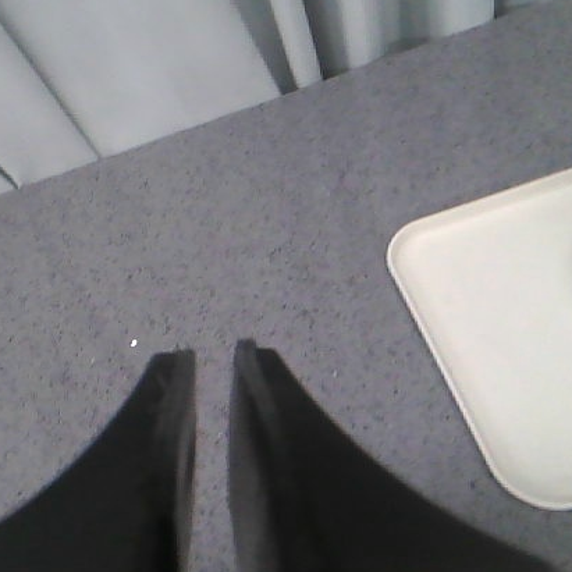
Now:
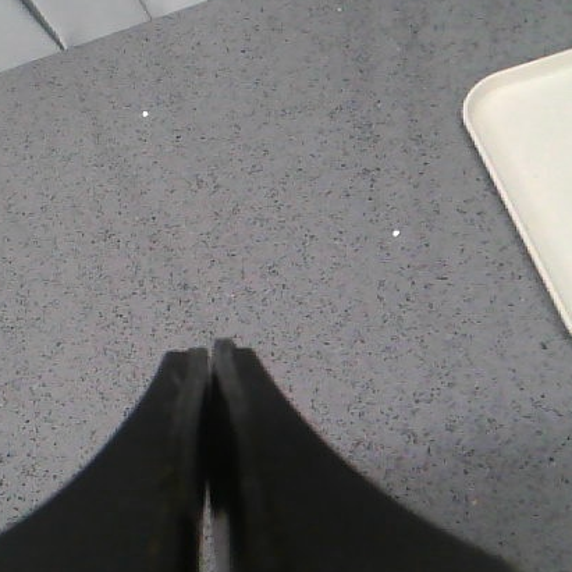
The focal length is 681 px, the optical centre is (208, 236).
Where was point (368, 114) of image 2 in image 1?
[304, 256]
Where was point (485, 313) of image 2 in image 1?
[418, 454]
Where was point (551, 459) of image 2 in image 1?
out of view
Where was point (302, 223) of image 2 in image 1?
hidden
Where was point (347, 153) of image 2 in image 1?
[287, 294]
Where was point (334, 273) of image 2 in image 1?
hidden
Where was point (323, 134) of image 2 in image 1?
[265, 275]
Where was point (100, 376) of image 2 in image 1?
hidden
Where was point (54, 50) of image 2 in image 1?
[8, 188]
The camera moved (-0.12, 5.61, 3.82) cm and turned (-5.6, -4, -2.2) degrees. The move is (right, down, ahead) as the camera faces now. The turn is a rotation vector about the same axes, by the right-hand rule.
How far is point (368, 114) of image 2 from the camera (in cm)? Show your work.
In image 1: (304, 256)
Lens distortion: small
Corrected for the turn = (304, 256) rotated by (5.6, 4, 2.2) degrees = (354, 194)
Disparity in y = 194 - 114 = 80 px
Pixels from centre = 194 - 236 = -42 px
Depth = (focal length * move down - pixels from centre * move ahead) / disparity = (681 * 5.61 - (-42) * 3.82) / 80 = (3820.41 - (-160.44)) / 80 = 3980.85 / 80 = 49.8 cm
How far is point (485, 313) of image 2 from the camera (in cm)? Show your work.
In image 1: (418, 454)
Lens distortion: small
Corrected for the turn = (418, 454) rotated by (5.6, 4, 2.2) degrees = (458, 396)
Disparity in y = 396 - 313 = 83 px
Pixels from centre = 396 - 236 = 160 px
Depth = (focal length * move down - pixels from centre * move ahead) / disparity = (681 * 5.61 - 160 * 3.82) / 83 = (3820.41 - 611.2) / 83 = 3209.21 / 83 = 38.7 cm
